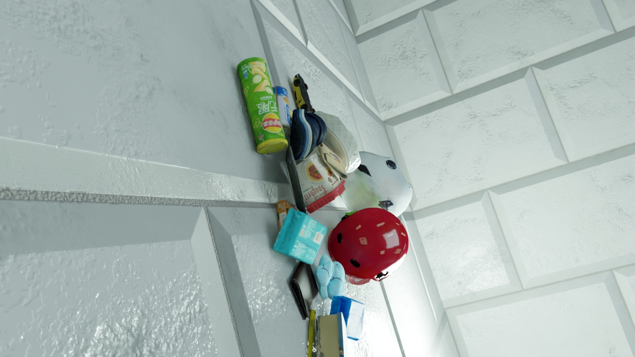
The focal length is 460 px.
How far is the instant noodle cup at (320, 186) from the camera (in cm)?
116.9
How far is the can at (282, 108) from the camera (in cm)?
115.8
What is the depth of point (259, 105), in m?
0.997
